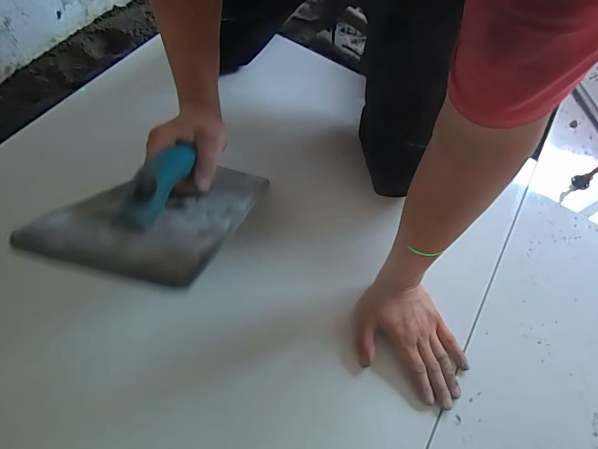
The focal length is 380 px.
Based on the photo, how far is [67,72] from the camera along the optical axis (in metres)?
0.720

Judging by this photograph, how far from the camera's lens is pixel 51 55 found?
0.715 meters

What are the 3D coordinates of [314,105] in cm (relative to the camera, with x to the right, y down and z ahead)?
(3.0, -22.9, 73.0)

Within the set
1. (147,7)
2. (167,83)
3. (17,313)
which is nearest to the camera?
(17,313)

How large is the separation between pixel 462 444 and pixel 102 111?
983mm

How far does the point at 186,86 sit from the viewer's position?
0.450m

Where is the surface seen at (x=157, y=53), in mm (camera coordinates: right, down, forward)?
(-372, -449, 988)

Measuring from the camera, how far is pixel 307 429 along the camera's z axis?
1.698ft

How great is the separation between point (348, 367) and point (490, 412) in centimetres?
18.4

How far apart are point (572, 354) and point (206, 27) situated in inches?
25.14

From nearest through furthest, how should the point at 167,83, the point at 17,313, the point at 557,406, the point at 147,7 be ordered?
the point at 557,406 < the point at 17,313 < the point at 147,7 < the point at 167,83

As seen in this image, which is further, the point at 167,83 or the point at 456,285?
the point at 167,83

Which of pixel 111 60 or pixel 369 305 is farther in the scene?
pixel 111 60

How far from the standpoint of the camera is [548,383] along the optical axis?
50.3 cm

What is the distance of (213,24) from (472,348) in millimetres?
530

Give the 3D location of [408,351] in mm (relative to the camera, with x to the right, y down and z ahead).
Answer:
(138, 159, 475)

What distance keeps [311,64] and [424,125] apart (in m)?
0.338

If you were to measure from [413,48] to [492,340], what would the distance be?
1.362ft

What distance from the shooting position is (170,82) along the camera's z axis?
100.2 cm

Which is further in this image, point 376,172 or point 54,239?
point 376,172

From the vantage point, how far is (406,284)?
1.593ft

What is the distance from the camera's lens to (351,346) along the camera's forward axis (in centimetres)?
49.4

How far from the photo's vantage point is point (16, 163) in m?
0.747
